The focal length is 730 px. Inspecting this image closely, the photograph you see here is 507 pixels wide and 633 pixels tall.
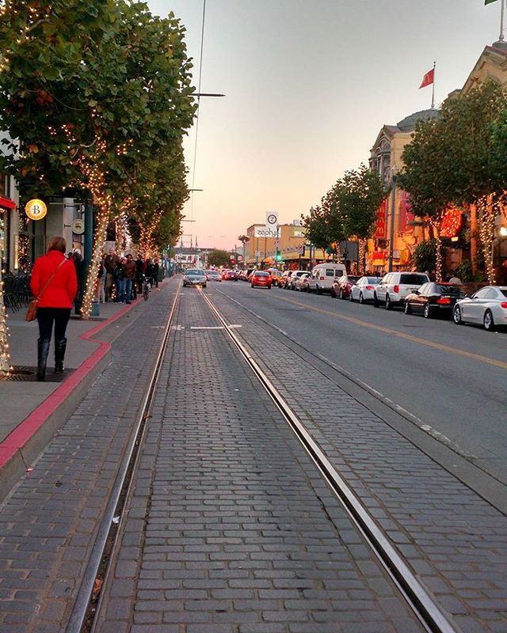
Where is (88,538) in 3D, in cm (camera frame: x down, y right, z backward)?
(143, -106, -467)

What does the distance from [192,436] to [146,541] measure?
2.94 m

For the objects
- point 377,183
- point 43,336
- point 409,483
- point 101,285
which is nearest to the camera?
point 409,483

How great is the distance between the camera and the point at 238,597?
3.88 metres

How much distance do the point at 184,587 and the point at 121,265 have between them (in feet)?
78.3

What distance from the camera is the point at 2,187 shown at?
27406 mm

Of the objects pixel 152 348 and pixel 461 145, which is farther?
pixel 461 145

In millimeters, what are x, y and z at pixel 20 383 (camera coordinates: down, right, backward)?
(856, -2984, -9297)

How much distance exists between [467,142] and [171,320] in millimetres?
16736

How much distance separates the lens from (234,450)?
703 cm

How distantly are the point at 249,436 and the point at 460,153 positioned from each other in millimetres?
26644

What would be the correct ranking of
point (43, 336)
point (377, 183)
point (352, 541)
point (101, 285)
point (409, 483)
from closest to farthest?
point (352, 541) < point (409, 483) < point (43, 336) < point (101, 285) < point (377, 183)

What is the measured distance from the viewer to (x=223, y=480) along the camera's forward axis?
19.8 feet

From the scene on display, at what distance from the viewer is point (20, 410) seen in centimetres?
764

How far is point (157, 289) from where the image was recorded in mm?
48750

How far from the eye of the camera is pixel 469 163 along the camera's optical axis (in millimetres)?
30875

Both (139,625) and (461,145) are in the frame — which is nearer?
(139,625)

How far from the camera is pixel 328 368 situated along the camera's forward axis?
12.7 m

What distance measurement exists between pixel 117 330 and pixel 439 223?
2315 cm

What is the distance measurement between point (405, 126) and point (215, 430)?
189ft

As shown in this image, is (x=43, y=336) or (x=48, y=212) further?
(x=48, y=212)

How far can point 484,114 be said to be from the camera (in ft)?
107

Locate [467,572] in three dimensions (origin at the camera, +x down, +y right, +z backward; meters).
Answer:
(1.51, 1.26, -4.27)
